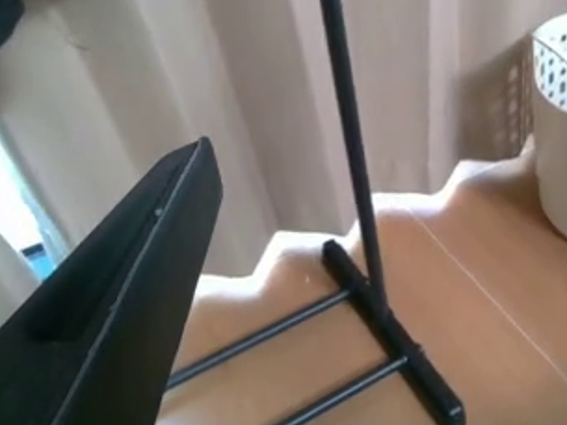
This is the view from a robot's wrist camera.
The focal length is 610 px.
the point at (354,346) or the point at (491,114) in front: the point at (354,346)
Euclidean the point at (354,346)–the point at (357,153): 35.3 centimeters
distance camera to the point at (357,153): 72.9 centimeters
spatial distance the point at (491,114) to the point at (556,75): 14.1 centimeters
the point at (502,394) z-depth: 82.2 centimeters
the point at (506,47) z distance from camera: 98.9 centimeters
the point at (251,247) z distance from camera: 106.3 centimeters
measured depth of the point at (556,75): 99.7 centimeters
